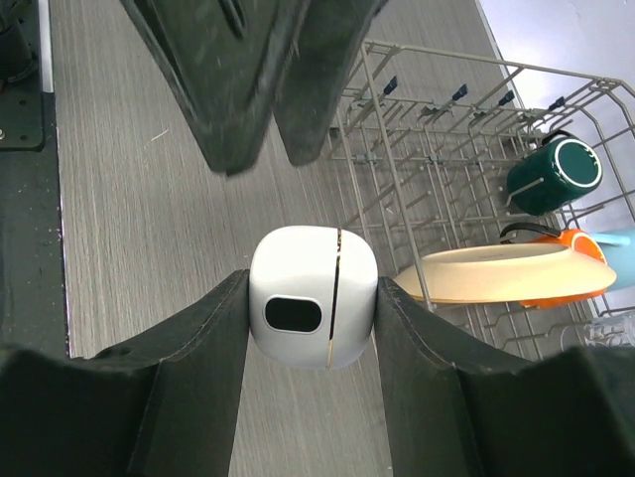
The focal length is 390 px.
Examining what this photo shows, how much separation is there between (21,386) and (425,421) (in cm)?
6.3

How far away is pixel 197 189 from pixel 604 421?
43.9 cm

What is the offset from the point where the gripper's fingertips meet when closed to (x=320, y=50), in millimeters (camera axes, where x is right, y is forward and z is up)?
(4, 34, 107)

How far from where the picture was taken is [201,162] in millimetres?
446

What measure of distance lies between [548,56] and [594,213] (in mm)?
285

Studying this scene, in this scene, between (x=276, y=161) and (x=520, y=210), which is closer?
(x=276, y=161)

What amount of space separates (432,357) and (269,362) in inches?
14.14

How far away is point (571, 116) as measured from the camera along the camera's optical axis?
0.624 metres

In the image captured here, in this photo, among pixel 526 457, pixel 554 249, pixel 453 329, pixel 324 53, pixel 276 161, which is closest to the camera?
pixel 526 457

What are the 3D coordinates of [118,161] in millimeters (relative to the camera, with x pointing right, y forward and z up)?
(-214, 413, 82)

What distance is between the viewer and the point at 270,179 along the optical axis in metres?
0.471

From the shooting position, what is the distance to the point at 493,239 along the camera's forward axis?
0.547 m

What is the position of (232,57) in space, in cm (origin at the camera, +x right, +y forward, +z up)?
(-2.2, 9.9, 4.6)

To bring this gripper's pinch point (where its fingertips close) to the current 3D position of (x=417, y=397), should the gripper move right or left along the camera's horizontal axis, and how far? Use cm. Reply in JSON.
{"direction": "right", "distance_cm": 2.3}

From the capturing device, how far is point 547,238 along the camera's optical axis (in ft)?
1.515

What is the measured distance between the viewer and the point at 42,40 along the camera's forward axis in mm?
422

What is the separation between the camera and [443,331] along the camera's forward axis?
89mm

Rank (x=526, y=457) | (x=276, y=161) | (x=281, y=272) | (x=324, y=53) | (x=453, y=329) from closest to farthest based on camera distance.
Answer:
(x=526, y=457), (x=453, y=329), (x=281, y=272), (x=324, y=53), (x=276, y=161)

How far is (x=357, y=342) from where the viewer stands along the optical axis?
133 millimetres

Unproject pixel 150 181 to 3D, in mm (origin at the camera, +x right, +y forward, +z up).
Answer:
(-183, 419, 61)

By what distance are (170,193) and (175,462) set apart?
385 mm

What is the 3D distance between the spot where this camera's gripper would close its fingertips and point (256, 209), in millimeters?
316

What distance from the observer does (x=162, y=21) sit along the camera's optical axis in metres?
0.099

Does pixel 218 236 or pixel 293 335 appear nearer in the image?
pixel 293 335

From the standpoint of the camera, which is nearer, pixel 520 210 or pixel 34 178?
pixel 34 178

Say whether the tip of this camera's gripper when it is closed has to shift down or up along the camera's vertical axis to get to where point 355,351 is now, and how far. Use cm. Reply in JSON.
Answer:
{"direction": "down", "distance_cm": 2.1}
